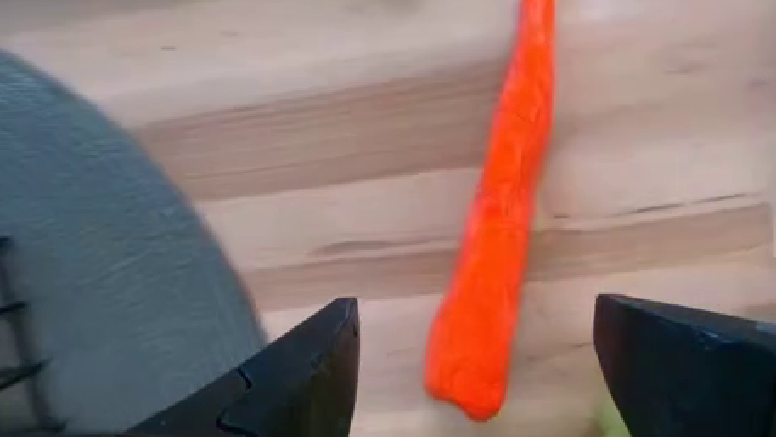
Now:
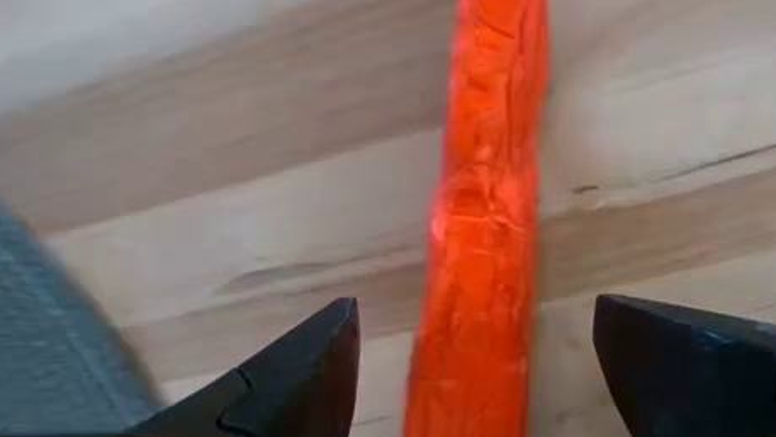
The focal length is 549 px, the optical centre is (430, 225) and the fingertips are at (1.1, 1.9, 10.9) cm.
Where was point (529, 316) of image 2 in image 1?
[519, 291]
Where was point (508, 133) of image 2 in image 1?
[520, 178]
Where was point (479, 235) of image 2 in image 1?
[496, 237]
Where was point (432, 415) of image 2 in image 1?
[454, 345]
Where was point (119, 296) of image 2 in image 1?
[243, 249]
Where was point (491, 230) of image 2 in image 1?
[504, 235]
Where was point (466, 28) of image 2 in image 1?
[503, 113]
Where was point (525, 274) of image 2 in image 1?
[520, 265]
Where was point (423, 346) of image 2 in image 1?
[451, 302]
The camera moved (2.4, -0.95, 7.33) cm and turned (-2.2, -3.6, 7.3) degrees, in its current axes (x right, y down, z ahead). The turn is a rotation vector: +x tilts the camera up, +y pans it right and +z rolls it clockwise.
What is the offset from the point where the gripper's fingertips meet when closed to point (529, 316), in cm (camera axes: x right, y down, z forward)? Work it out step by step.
Same point in image 1: (519, 291)
Lens distortion: small
With the camera's turn undone = (519, 291) rotated by (2.2, 3.6, -7.3) degrees = (561, 256)
Disparity in y = 256 − 316 = -60 px
Pixels from centre = 256 − 225 = 31 px
Depth = (focal length × move down − pixels from centre × move ahead) ÷ disparity = (549 × (-0.95) − 31 × 7.33) ÷ (-60) = (-521.55 − 227.23) ÷ (-60) = -748.78 ÷ (-60) = 12.5 cm
Right of the camera = (x − centre x) × depth ÷ focal length = (529 − 430) × 12.5 ÷ 549 = 2.3 cm
Down from the camera = (y − centre y) × depth ÷ focal length = (316 − 225) × 12.5 ÷ 549 = 2.1 cm
Offset = (right, down, depth) − fingertips = (2.3, 2.1, 12.5) − (1.1, 1.9, 10.9) = (1.2, 0.2, 1.6) cm
Between the fingers? maybe
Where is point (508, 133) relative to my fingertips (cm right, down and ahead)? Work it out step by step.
Same point in image 1: (520, 178)
Lens distortion: small
With the camera's turn undone = (520, 178) rotated by (2.2, 3.6, -7.3) degrees = (548, 143)
Disparity in x = 548 − 508 = 40 px
Pixels from centre = 548 − 430 = 118 px
Depth = (focal length × move right − pixels from centre × move ahead) ÷ disparity = (549 × 2.4 − 118 × 7.33) ÷ 40 = (1317.6 − 864.94) ÷ 40 = 452.66 ÷ 40 = 11.3 cm
Right of the camera = (x − centre x) × depth ÷ focal length = (508 − 430) × 11.3 ÷ 549 = 1.6 cm
Down from the camera = (y − centre y) × depth ÷ focal length = (133 − 225) × 11.3 ÷ 549 = -1.9 cm
Offset = (right, down, depth) − fingertips = (1.6, -1.9, 11.3) − (1.1, 1.9, 10.9) = (0.5, -3.8, 0.4) cm
Between the fingers? no
